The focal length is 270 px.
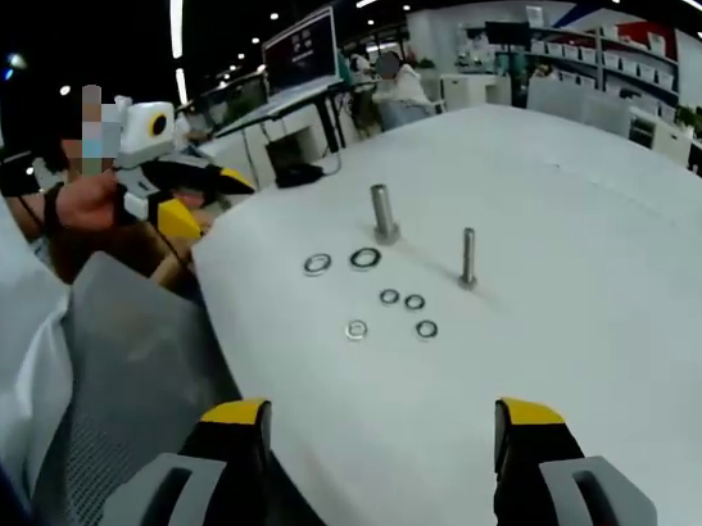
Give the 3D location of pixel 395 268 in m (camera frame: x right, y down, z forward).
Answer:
(0.046, 0.006, 0.279)

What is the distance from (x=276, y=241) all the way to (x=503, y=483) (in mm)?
384

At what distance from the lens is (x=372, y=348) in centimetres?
21.5

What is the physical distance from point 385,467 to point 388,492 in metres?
0.018

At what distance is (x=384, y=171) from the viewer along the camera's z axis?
49.0 cm

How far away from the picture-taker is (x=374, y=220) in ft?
1.190

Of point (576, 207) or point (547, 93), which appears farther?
point (547, 93)

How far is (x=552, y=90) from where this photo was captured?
0.680 metres

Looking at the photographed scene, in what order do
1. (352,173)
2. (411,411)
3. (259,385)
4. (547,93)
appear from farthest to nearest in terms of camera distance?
(547,93) > (352,173) > (259,385) > (411,411)

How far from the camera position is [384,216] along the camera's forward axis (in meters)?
0.297

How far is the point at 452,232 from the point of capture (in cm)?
30.1

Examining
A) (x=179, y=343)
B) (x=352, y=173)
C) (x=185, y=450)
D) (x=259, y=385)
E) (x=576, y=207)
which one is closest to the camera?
(x=185, y=450)

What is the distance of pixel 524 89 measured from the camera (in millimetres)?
2770

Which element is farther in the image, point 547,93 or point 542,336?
point 547,93

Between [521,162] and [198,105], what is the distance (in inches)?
171.17

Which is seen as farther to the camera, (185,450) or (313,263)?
(313,263)

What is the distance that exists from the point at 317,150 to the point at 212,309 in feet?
7.364

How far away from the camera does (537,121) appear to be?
2.137ft

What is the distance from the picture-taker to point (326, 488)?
0.446 ft

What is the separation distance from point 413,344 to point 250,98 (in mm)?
4440

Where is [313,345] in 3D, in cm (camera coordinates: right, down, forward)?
(-3.4, 7.3, 23.3)

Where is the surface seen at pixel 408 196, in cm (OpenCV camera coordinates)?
(8.4, -9.9, 39.0)

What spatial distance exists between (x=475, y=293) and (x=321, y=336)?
0.146 meters
